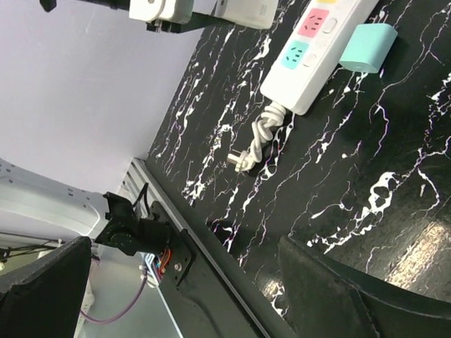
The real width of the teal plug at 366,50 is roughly 42 millimetres.
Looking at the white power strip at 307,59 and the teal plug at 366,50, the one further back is the white power strip.
